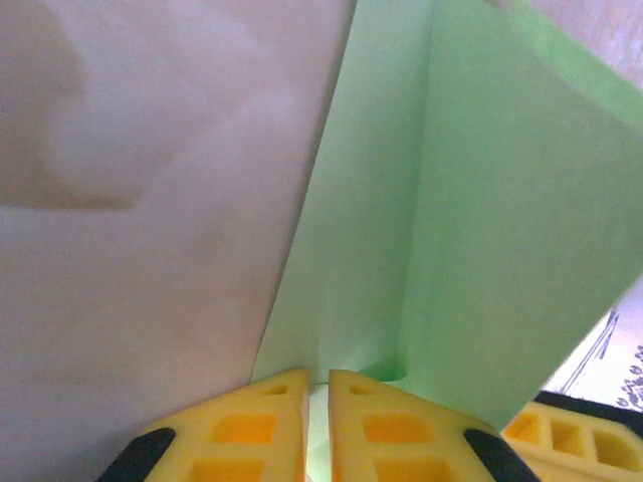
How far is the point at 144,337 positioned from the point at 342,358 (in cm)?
5.3

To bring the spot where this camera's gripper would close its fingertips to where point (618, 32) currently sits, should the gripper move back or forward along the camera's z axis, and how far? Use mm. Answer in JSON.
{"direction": "forward", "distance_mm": 86}

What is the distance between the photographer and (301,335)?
0.088m

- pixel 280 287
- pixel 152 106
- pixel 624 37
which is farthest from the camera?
pixel 624 37

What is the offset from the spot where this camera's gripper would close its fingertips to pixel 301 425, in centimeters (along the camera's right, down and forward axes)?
(-0.3, -0.3, -2.6)

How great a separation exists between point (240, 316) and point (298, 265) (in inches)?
0.61

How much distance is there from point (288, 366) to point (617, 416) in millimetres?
106

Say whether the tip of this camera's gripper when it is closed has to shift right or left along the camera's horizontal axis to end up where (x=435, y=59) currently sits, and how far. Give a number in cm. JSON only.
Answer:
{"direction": "right", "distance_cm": 2.6}

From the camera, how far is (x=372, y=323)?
0.105 metres

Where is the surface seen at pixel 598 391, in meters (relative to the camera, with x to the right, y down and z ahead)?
(0.434, 0.225, 0.598)

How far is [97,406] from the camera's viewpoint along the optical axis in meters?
0.060

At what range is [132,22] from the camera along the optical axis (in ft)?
0.157

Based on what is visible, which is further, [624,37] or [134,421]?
[624,37]

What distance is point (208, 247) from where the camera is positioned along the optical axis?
0.065m

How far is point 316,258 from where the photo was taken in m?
0.083

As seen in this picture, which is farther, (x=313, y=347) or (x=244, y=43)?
(x=313, y=347)

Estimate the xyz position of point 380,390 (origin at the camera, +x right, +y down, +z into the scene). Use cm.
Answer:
(1.3, 2.9, 7.9)

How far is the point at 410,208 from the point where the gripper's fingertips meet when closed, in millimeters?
50

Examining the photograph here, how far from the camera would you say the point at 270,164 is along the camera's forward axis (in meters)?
0.069

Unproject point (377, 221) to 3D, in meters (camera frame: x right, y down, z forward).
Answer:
(0.015, -0.005, 0.093)

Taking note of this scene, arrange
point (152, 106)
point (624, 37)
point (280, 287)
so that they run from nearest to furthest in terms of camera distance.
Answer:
point (152, 106) < point (280, 287) < point (624, 37)

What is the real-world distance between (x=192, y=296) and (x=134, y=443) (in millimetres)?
24

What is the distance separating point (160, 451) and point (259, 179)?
0.045m

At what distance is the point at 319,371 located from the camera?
0.096 metres

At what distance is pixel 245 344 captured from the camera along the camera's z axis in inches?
3.06

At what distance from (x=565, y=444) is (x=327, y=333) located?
3.34 inches

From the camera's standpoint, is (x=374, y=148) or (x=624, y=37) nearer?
(x=374, y=148)
